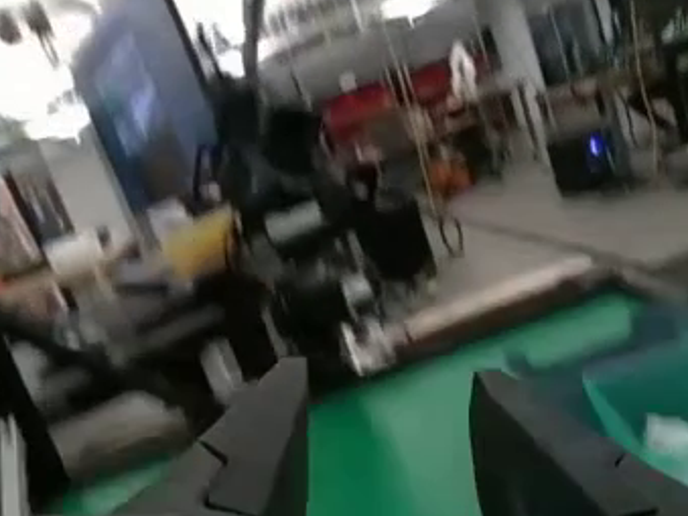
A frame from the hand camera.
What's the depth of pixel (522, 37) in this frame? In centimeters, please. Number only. 443.6
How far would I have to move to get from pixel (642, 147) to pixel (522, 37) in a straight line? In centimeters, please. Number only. 119.6
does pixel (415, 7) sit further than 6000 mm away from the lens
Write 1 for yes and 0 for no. 0
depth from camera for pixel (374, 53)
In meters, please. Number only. 4.353
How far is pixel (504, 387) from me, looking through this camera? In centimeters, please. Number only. 9.2
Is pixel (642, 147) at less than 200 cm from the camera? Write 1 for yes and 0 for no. 0
